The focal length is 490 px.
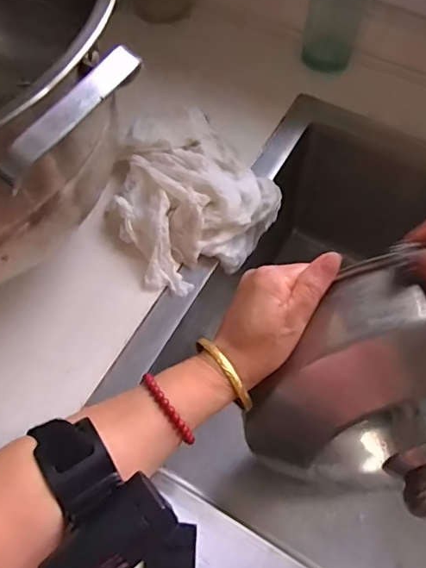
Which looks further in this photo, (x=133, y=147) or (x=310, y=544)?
(x=310, y=544)

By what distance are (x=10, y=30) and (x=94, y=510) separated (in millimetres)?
424

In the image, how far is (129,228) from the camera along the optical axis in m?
0.41

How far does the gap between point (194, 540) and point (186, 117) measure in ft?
1.12

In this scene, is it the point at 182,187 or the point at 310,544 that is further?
the point at 310,544

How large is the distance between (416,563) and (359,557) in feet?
0.18

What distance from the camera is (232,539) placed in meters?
0.32

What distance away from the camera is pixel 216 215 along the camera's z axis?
1.320 feet

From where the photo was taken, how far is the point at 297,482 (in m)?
0.51

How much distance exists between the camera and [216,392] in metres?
0.33

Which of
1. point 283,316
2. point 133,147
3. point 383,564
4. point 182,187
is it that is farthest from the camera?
point 383,564

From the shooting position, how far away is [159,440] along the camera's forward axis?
0.32 metres

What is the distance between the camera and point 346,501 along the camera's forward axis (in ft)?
1.65

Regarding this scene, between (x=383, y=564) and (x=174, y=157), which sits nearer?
(x=174, y=157)

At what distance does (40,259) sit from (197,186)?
0.470 ft

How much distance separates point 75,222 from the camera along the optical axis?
13.56 inches

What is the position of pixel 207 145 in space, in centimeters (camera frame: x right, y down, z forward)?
(-0.5, -12.7, 43.7)

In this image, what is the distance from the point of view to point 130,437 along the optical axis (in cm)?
30.6

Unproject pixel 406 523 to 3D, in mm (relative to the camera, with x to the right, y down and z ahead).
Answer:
(192, 237, 496)

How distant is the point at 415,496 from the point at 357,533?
0.564ft

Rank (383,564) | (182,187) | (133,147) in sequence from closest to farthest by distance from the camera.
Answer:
(182,187), (133,147), (383,564)

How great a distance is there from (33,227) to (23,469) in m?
0.14

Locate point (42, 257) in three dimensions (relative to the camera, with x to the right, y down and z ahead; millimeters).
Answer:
(-119, -19, 341)
